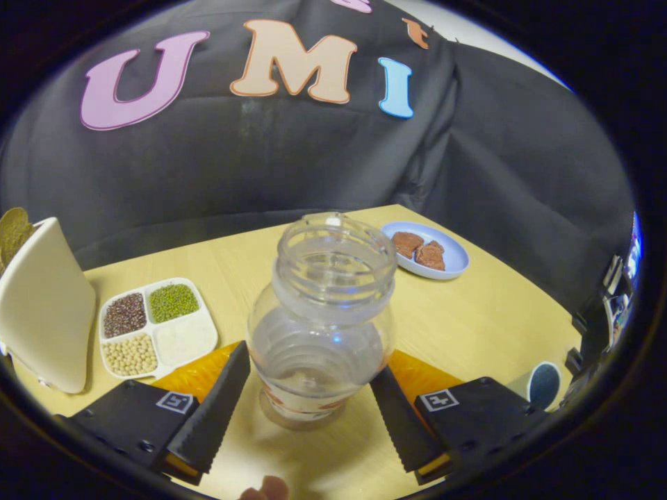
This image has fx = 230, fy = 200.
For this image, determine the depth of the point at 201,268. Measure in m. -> Roughly 0.289 m
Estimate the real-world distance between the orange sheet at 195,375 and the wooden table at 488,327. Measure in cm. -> Roughly 37.3 cm
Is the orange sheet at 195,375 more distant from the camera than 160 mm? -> No
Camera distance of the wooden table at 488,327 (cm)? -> Roughly 27.4 cm
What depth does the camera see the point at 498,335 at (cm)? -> Roughly 25.8 cm
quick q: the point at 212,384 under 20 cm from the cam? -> Yes
